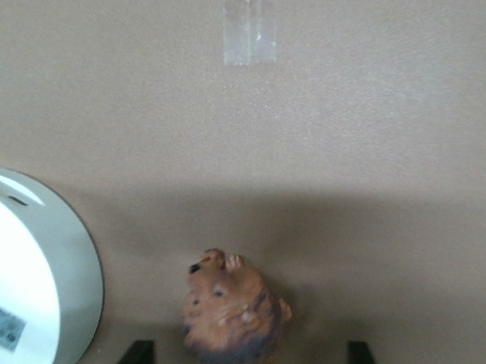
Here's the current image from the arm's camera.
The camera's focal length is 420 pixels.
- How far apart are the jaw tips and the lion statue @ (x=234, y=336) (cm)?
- 4.7 cm
